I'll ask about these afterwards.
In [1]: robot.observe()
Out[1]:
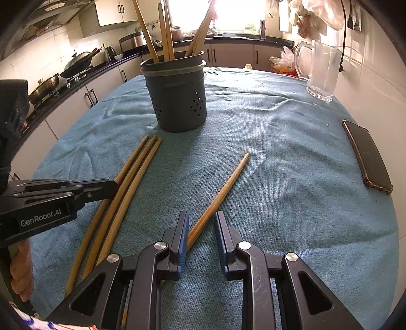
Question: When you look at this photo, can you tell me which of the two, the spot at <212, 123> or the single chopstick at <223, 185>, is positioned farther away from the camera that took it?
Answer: The spot at <212, 123> is the farther one.

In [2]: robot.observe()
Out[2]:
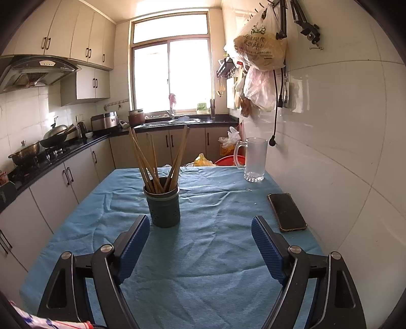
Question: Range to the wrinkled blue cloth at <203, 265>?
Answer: 26.3 centimetres, roughly.

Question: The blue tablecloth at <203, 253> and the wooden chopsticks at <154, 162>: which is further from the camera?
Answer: The wooden chopsticks sits farther back.

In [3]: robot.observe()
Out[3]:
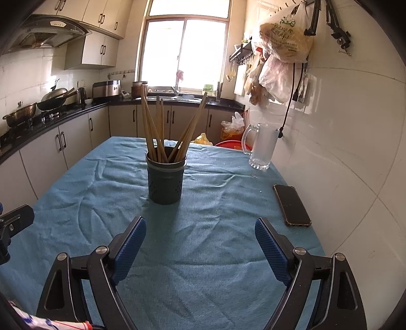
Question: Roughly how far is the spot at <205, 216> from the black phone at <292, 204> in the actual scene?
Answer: Estimated: 23.9 centimetres.

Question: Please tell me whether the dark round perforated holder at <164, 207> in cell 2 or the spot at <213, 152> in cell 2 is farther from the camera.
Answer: It would be the spot at <213, 152> in cell 2.

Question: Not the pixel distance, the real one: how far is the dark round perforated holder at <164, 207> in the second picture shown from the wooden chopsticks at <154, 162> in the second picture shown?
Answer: 11.9 centimetres

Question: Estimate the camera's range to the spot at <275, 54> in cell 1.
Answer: I'd say 88.8 centimetres.

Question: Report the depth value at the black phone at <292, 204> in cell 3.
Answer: About 36.0 centimetres from the camera.

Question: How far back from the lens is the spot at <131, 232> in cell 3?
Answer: It's 9.0 centimetres away.

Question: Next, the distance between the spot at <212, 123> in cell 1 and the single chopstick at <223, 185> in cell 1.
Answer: ~10.6 centimetres

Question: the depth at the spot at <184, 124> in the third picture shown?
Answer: Its depth is about 150.2 centimetres.

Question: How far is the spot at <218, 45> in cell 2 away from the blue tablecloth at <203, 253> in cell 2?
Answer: Somewhere around 228.1 centimetres.

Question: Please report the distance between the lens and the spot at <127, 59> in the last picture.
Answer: That's 150.9 centimetres.

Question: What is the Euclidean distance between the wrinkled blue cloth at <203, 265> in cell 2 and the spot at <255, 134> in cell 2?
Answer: Looks like 96.4 centimetres.

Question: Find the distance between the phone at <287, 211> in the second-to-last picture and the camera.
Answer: Roughly 37.5 centimetres.

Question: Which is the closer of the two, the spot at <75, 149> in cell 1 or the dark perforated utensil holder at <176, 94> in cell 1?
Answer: The dark perforated utensil holder at <176, 94> in cell 1 is nearer the lens.

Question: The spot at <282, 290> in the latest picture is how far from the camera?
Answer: 17.6 centimetres or so.

